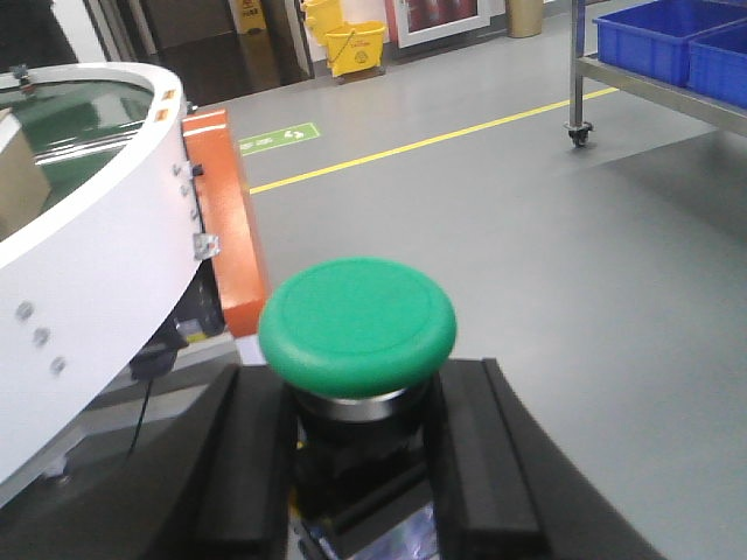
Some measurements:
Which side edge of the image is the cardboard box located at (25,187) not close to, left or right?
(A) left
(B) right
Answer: (B)
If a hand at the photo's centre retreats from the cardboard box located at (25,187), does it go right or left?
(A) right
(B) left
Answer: (A)
